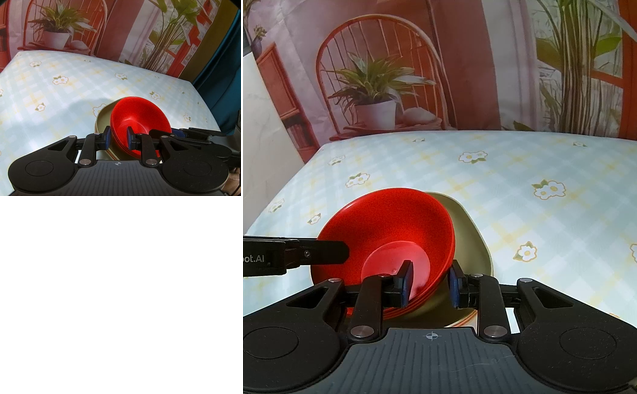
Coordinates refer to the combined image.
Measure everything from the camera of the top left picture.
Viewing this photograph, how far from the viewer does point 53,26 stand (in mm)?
363

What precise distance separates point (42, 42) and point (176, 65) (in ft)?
2.442

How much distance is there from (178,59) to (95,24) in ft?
1.580

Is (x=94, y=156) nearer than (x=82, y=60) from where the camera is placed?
Yes

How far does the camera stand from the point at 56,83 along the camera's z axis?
27.2 centimetres

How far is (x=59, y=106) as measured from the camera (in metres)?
0.231

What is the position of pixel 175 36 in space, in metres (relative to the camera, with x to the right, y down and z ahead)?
(0.295, -0.330, 0.440)

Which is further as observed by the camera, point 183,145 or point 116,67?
point 116,67

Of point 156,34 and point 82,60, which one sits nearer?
point 82,60

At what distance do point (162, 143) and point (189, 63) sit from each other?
0.703 m

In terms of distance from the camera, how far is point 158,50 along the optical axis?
50.9 centimetres

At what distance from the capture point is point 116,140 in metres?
0.148

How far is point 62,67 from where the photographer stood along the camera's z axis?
1.075 ft

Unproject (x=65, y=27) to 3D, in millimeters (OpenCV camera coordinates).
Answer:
(-234, -332, 384)

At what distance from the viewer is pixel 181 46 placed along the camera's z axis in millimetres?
483

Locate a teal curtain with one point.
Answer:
[226,67]

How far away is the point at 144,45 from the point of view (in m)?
0.492

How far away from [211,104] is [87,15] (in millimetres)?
808
